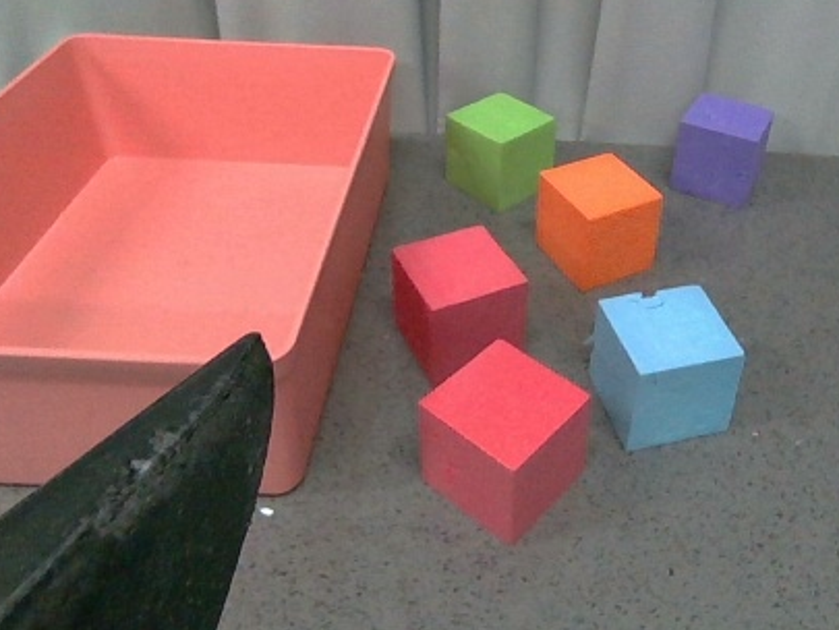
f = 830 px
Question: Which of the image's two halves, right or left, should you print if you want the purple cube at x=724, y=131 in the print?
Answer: Right.

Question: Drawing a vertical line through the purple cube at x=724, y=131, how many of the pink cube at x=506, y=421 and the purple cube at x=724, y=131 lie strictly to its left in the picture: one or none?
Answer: One.

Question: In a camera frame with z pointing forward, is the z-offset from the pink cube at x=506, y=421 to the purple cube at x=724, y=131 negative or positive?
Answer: Positive.

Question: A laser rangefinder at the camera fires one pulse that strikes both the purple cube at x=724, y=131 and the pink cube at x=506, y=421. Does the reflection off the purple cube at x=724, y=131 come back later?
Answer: Yes.

